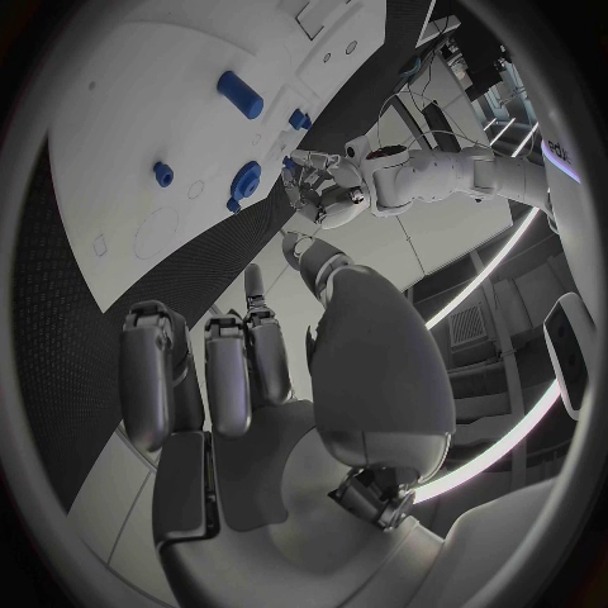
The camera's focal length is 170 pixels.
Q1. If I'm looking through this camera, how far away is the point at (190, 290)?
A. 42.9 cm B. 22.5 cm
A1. A. 42.9 cm

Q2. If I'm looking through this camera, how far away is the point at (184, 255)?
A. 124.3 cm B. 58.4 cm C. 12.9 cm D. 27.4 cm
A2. D. 27.4 cm

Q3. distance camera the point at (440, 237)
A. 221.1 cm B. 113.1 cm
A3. B. 113.1 cm

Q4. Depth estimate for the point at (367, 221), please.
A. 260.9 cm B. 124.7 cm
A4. B. 124.7 cm

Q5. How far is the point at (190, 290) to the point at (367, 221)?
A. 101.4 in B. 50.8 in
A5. B. 50.8 in

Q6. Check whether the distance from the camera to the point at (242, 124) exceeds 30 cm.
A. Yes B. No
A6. B. No

